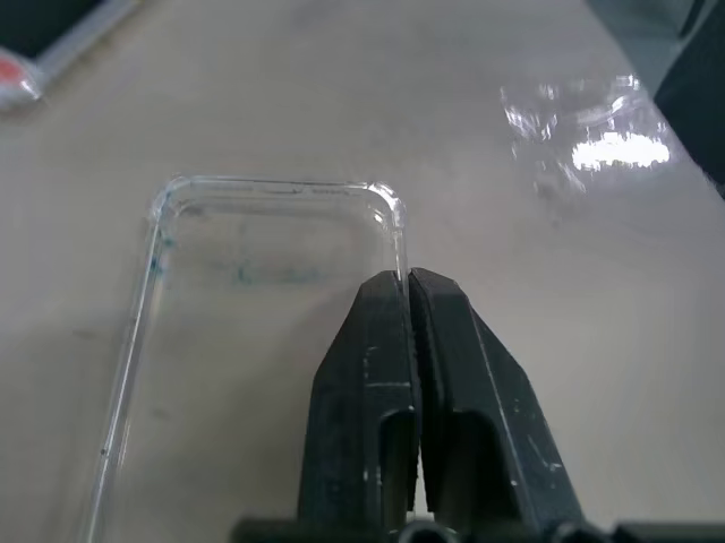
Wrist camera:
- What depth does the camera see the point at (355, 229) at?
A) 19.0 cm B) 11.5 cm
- B
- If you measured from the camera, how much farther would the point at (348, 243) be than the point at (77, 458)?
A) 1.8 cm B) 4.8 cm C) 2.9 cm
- C
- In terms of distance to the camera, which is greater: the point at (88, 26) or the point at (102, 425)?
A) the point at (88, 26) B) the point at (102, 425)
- A
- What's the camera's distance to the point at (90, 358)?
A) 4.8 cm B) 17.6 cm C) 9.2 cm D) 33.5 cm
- C
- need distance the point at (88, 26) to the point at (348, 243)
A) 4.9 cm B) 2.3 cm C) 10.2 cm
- C
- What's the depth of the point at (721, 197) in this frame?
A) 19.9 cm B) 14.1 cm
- B
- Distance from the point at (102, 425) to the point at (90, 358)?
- 1.5 cm
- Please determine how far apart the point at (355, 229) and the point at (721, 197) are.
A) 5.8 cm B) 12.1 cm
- B
